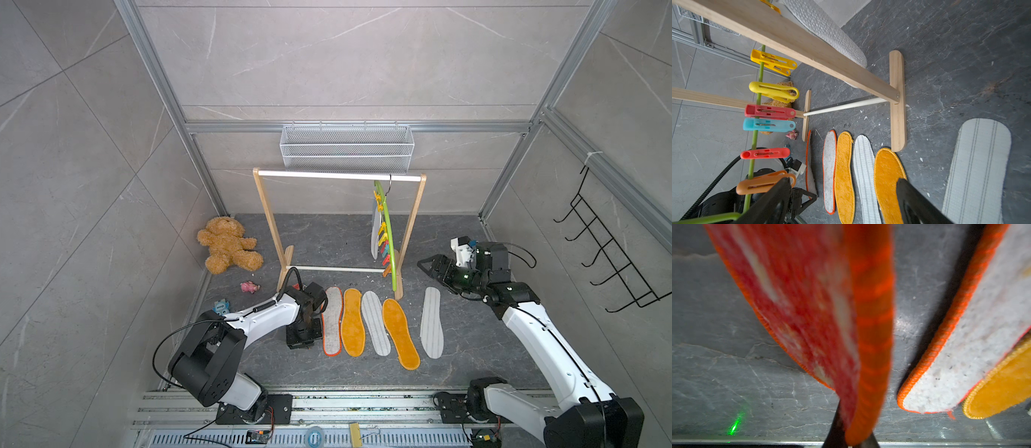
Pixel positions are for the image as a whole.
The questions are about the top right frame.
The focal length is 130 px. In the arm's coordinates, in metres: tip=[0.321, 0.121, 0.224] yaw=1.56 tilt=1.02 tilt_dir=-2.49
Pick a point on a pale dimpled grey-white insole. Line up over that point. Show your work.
Pale dimpled grey-white insole: at (827, 33)
Spot straight below the gripper: (924, 163)
Gap right in the picture ≈ -0.100 m
Gap up in the picture ≈ 0.240 m
Picture right, in the arm's axes = (cos(yaw), sin(yaw)) = (cos(1.56), sin(1.56)) = (0.011, 1.000)
Picture up, in the arm's axes = (-sin(yaw), cos(yaw)) = (-1.000, 0.011)
Move = gap right × picture right + gap up × picture up = -0.100 × (0.011, 1.000) + 0.240 × (-1.000, 0.011) = (-0.241, -0.097) m
New position = tip + move = (0.321, 0.121) + (-0.241, -0.097) = (0.080, 0.024) m
Length of the move = √((-0.241)² + (-0.097)²) = 0.260 m
Lined up before moving (within 0.02 m)? 0.260 ≥ 0.02, so no
